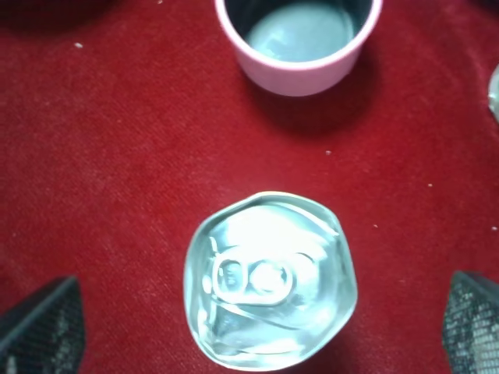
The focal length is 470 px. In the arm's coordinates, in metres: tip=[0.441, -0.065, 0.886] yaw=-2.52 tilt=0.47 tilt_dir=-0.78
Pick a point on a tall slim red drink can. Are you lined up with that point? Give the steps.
Tall slim red drink can: pixel (269, 289)
Where the gripper would land: (269, 297)
Gap right in the image ≈ 0.000 m
Gap up in the image ≈ 0.002 m
Image right, in the arm's axes = (cos(yaw), sin(yaw)) = (cos(-2.52), sin(-2.52)) = (-0.813, -0.582)
Image up, in the arm's axes = (-sin(yaw), cos(yaw)) = (0.582, -0.813)
Move = gap right · image right + gap up · image up = 0.000 · (-0.813, -0.582) + 0.002 · (0.582, -0.813) = (0.001, -0.002) m
New position = tip + move = (0.441, -0.065) + (0.001, -0.002) = (0.442, -0.067) m
Distance to move = √(0.001² + (-0.002)²) = 0.002 m
Lined up (within 0.02 m)? 0.002 < 0.02, so yes
